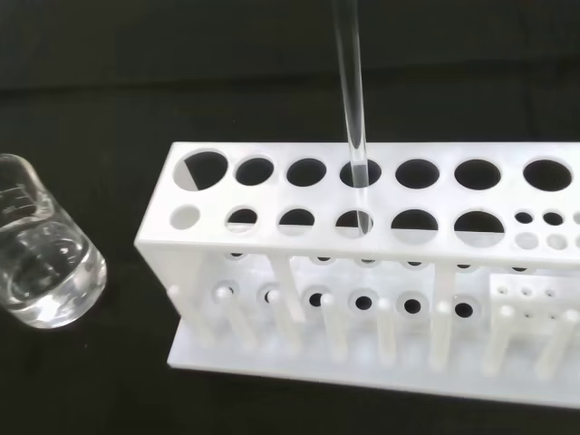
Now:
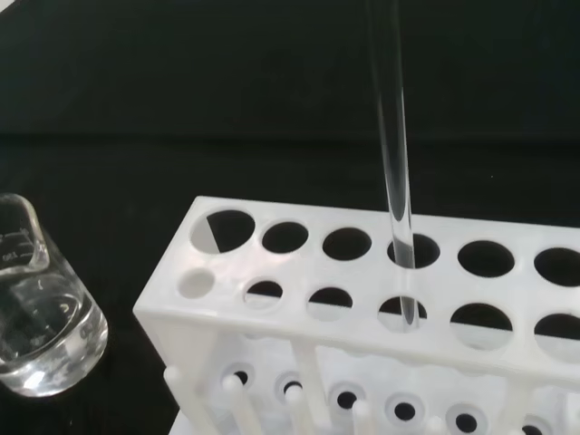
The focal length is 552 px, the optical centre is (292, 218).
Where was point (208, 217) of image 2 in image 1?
[186, 160]
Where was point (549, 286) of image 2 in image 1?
[465, 191]
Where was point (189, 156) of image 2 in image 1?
[153, 102]
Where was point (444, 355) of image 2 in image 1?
[387, 251]
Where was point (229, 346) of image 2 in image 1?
[214, 268]
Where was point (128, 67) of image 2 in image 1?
[77, 17]
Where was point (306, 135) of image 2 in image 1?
[260, 74]
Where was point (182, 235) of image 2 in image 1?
[166, 177]
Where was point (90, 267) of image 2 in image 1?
[77, 214]
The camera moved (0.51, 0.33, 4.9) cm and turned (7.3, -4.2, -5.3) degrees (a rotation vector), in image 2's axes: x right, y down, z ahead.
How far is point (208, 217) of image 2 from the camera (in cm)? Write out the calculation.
Same point in image 1: (186, 160)
Lens distortion: small
With the camera's turn undone = (186, 160) rotated by (-7.3, 4.2, 5.3) degrees = (230, 223)
Disparity in x = 230 - 208 = 22 px
Pixels from centre = 230 - 292 = -62 px
Depth = (focal length * move right - pixels from centre * move ahead) / disparity = (552 * 0.51 - (-62) * 4.9) / 22 = (281.52 - (-303.8)) / 22 = 585.32 / 22 = 26.6 cm
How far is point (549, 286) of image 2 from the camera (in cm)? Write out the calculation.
Same point in image 1: (465, 191)
Lens distortion: small
With the camera's turn undone = (465, 191) rotated by (-7.3, 4.2, 5.3) degrees = (510, 280)
Disparity in x = 510 - 549 = -39 px
Pixels from centre = 510 - 292 = 218 px
Depth = (focal length * move right - pixels from centre * move ahead) / disparity = (552 * 0.51 - 218 * 4.9) / (-39) = (281.52 - 1068.2) / (-39) = -786.68 / (-39) = 20.2 cm
